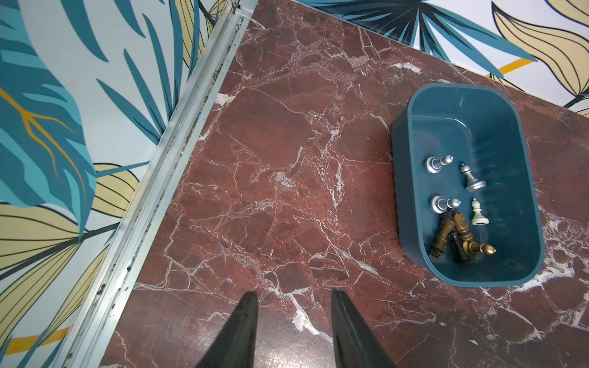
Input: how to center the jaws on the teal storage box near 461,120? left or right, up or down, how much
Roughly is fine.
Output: Move 28 cm to the right and 2 cm up to align with the teal storage box near 461,120.
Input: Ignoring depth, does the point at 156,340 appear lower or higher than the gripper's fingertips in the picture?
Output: The point at 156,340 is lower in the picture.
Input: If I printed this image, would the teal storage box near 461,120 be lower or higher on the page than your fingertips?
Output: In the image, the teal storage box near 461,120 appears higher than the fingertips.
